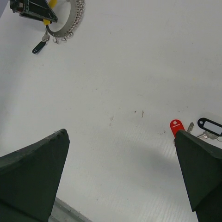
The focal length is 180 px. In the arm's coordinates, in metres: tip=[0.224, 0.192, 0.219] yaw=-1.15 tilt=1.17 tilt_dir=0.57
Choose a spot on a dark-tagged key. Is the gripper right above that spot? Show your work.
Dark-tagged key: at (212, 125)
Where the gripper would land: (160, 148)
Error right in the picture ≈ 0.089 m
Error up in the picture ≈ 0.036 m
Picture right, in the arm's axes = (cos(yaw), sin(yaw)) = (cos(-1.15), sin(-1.15)) = (0.408, -0.913)
Picture up, in the arm's axes = (-sin(yaw), cos(yaw)) = (0.913, 0.408)
Move = error right * picture right + error up * picture up = 0.089 * (0.408, -0.913) + 0.036 * (0.913, 0.408) = (0.069, -0.067) m
New position = tip + move = (0.224, 0.192) + (0.069, -0.067) = (0.293, 0.125) m
Distance to move = sqrt(0.069^2 + (-0.067)^2) = 0.096 m
Lined up (within 0.02 m)? 0.096 >= 0.02, so no
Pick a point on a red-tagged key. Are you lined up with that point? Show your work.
Red-tagged key: at (176, 126)
Where the gripper would land: (160, 148)
Error right in the picture ≈ 0.030 m
Error up in the picture ≈ 0.040 m
Picture right, in the arm's axes = (cos(yaw), sin(yaw)) = (cos(-1.15), sin(-1.15)) = (0.408, -0.913)
Picture up, in the arm's axes = (-sin(yaw), cos(yaw)) = (0.913, 0.408)
Move = error right * picture right + error up * picture up = 0.030 * (0.408, -0.913) + 0.040 * (0.913, 0.408) = (0.049, -0.011) m
New position = tip + move = (0.224, 0.192) + (0.049, -0.011) = (0.273, 0.181) m
Distance to move = sqrt(0.049^2 + (-0.011)^2) = 0.050 m
Lined up (within 0.02 m)? 0.050 >= 0.02, so no
